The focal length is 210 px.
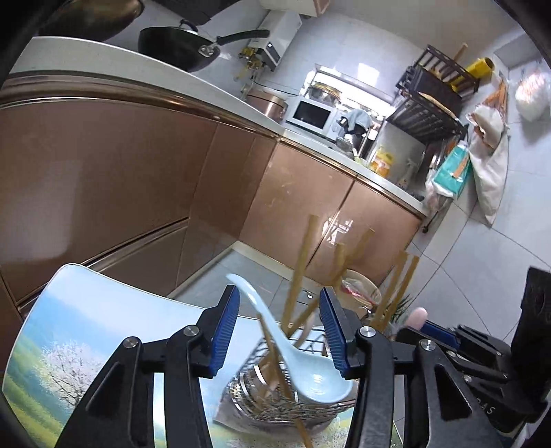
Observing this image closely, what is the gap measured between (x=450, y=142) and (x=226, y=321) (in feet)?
4.38

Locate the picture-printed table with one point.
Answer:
(69, 362)

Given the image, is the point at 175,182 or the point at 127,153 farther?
the point at 175,182

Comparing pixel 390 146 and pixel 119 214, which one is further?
pixel 390 146

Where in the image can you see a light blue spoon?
(292, 355)

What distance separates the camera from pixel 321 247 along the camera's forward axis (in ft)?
3.83

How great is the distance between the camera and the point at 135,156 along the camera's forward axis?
30.5 centimetres

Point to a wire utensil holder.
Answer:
(268,396)

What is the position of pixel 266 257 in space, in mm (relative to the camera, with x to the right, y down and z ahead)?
(-83, 140, 1285)

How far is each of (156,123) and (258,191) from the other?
0.86 metres

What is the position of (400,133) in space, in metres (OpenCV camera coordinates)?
(0.905, -0.758, 1.278)

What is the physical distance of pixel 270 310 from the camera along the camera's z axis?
1019 mm

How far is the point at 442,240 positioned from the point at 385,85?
4.173 ft

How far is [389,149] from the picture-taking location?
134.0 centimetres

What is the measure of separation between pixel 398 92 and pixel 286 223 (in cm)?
135.9

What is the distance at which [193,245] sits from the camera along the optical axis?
2.440ft

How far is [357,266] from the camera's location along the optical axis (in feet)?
3.76

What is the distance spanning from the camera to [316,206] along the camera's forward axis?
3.615ft

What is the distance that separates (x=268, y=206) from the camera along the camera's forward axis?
1174 mm

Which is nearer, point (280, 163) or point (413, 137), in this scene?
point (280, 163)
